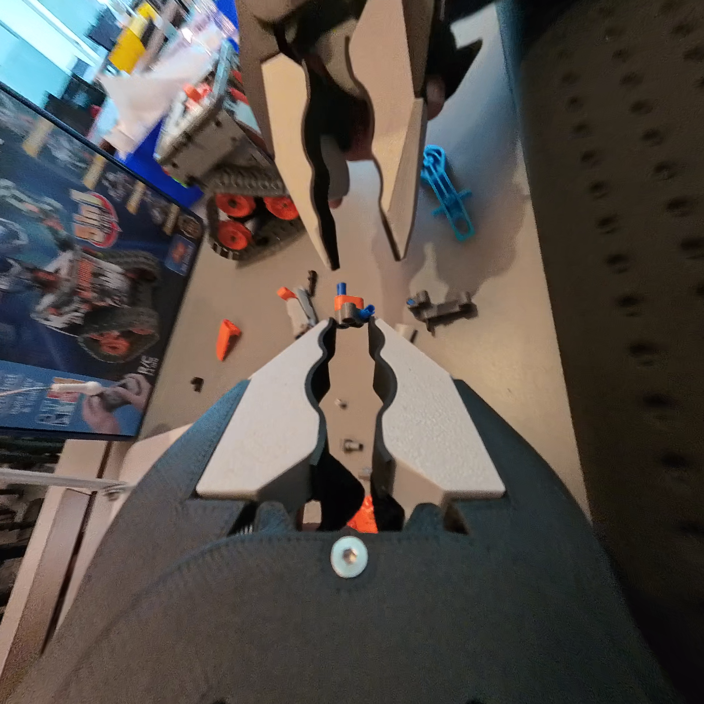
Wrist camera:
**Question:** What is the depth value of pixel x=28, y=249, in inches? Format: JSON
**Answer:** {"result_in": 11.5}

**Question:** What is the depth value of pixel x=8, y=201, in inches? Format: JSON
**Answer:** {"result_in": 11.2}

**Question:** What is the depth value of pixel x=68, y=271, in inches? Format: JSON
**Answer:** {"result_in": 12.4}

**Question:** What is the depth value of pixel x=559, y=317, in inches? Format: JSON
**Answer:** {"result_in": 5.8}

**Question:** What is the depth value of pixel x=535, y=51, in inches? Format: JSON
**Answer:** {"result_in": 7.7}

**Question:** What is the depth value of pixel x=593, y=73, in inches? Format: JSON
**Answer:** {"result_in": 6.6}

